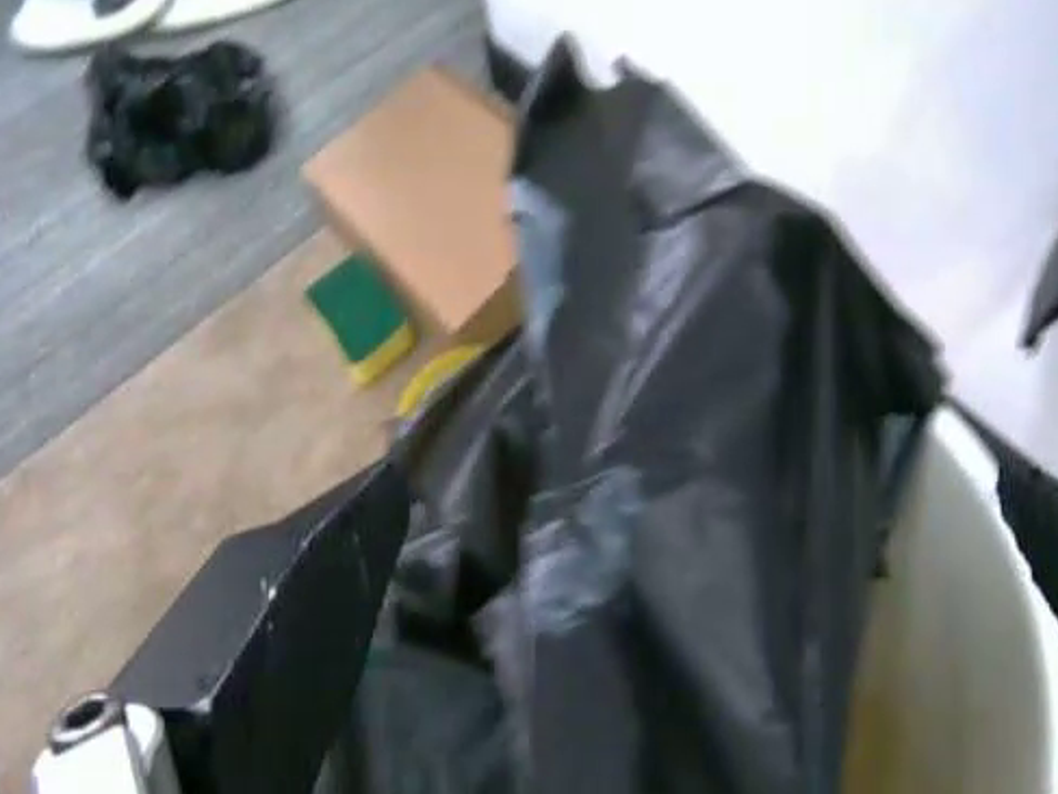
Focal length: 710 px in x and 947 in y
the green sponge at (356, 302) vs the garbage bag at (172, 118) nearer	the green sponge
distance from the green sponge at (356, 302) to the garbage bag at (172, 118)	35.8 cm
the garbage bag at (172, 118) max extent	21.8 cm
